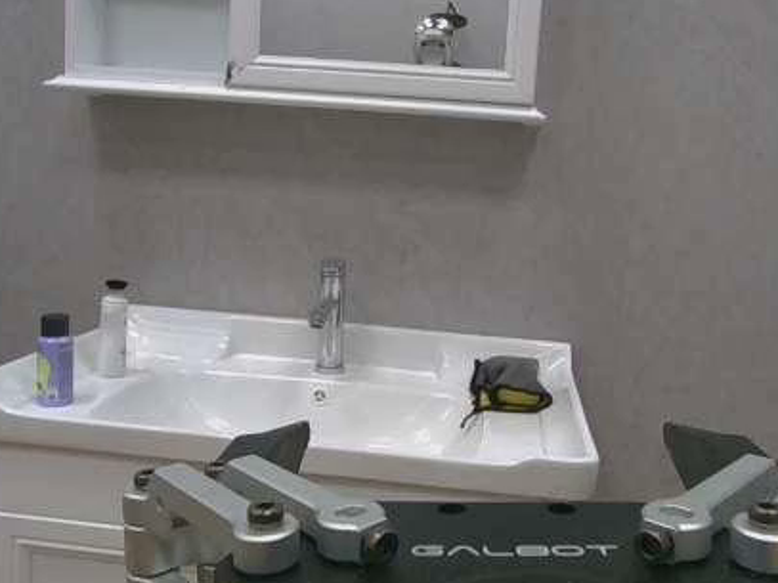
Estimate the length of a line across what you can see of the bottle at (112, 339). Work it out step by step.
Real size ≈ 15.4 cm
Edge pixels: (111, 377), (115, 280)
Apparent size = √((115 - 111)² + (377 - 280)²) = 97 px
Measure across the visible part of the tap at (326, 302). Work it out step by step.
Real size ≈ 19.4 cm
Edge pixels: (325, 373), (328, 260)
Apparent size = √((328 - 325)² + (373 - 260)²) = 113 px
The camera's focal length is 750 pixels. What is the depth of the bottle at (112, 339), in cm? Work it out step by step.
Depth = focal length · real size / apparent size = 750 · 15.4 / 97 = 119.1 cm
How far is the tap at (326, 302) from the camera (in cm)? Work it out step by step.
Depth = focal length · real size / apparent size = 750 · 19.4 / 113 = 128.8 cm
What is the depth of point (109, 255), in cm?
134.1
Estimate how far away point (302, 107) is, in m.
1.278
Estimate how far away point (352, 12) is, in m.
1.176
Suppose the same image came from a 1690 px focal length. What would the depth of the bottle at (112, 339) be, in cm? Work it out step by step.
Depth = focal length · real size / apparent size = 1690 · 15.4 / 97 = 268.3 cm
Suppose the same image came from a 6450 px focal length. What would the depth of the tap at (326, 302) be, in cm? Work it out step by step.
Depth = focal length · real size / apparent size = 6450 · 19.4 / 113 = 1107.3 cm
